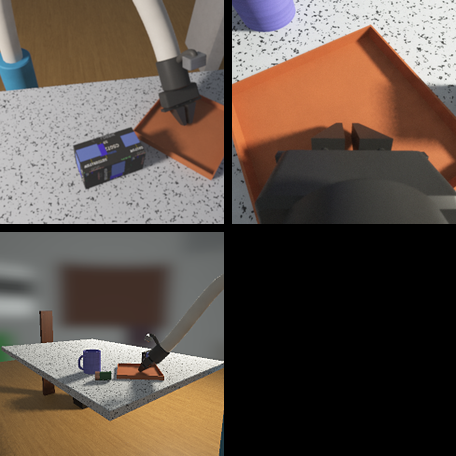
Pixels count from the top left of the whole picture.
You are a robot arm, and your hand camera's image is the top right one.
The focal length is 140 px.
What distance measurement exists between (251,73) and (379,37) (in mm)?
158

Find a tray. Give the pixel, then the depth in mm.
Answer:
(346, 96), 154 mm

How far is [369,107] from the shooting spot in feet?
0.49

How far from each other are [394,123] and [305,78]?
10.8 centimetres

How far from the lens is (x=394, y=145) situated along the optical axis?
0.448 feet

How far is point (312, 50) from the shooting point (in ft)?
0.52

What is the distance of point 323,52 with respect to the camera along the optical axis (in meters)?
0.17

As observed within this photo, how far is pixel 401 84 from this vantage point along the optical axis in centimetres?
16.1

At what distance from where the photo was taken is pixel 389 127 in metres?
0.14

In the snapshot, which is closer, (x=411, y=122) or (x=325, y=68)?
(x=411, y=122)

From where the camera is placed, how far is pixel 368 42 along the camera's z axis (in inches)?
7.19

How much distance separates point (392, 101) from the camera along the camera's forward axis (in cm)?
15.4

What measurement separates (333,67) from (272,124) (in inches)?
3.62

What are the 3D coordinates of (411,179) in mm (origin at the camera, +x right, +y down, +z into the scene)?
(29, 29, 63)

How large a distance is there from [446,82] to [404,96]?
56 mm

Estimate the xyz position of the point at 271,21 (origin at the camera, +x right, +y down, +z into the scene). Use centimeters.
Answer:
(-9.3, -11.7, 18.0)
